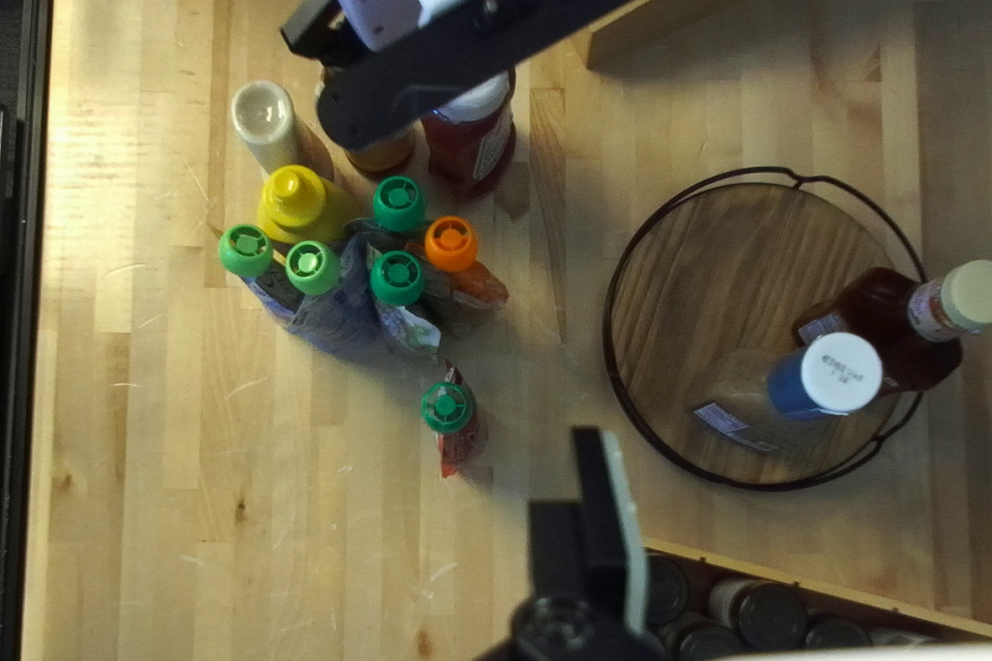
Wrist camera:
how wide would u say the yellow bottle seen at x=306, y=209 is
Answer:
5.9 centimetres.
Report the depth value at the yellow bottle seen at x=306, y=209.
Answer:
55.3 centimetres.
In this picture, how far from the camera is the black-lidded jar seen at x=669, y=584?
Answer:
59.2 centimetres.
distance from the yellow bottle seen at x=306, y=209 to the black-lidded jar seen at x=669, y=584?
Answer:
34.0 centimetres.
